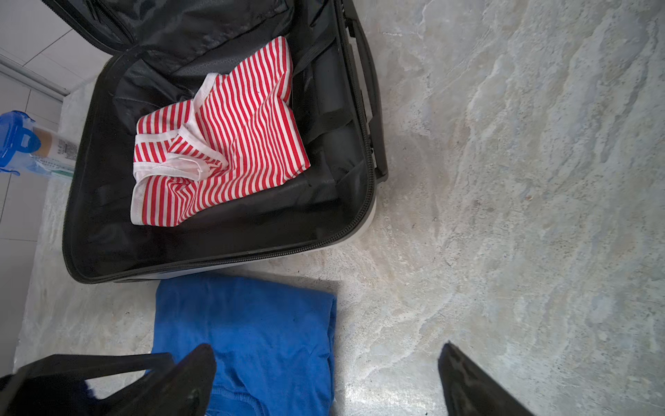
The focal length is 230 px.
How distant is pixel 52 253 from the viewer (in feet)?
1.731

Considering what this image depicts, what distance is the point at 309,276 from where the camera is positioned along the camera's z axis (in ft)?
0.971

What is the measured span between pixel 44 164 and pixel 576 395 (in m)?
0.716

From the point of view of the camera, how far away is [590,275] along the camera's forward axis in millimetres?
202

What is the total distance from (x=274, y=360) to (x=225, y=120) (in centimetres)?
30.9

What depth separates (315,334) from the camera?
0.258m

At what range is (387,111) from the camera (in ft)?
0.962

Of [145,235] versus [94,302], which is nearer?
[145,235]

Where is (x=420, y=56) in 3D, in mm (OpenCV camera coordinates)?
(124, -194, 289)

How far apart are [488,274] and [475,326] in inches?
1.93

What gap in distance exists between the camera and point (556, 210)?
0.714 ft

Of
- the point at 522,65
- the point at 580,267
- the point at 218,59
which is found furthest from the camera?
the point at 218,59

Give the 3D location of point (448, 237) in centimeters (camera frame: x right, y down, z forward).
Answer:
(13.5, 1.4, 24.6)

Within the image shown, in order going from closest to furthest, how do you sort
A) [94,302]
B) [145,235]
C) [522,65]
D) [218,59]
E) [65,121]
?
[522,65]
[145,235]
[218,59]
[94,302]
[65,121]

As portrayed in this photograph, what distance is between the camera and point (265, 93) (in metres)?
0.316

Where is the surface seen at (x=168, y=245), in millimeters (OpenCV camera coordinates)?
(-227, 30, 349)

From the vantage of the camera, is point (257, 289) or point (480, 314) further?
point (257, 289)

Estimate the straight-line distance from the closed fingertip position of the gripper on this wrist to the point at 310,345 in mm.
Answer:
180

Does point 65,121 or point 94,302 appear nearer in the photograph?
point 94,302

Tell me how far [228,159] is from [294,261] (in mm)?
172

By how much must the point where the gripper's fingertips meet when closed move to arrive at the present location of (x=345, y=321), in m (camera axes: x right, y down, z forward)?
(0.030, 0.056, 0.177)

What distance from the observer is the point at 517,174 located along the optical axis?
0.766 ft

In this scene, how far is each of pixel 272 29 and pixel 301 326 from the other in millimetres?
368

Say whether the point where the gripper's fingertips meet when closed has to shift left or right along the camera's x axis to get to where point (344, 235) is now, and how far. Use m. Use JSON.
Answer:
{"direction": "right", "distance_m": 0.019}

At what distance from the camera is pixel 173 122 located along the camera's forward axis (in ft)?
1.158

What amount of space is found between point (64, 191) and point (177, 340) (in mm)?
517

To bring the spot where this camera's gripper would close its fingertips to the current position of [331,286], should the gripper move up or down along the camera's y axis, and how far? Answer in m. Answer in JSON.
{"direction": "down", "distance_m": 0.021}
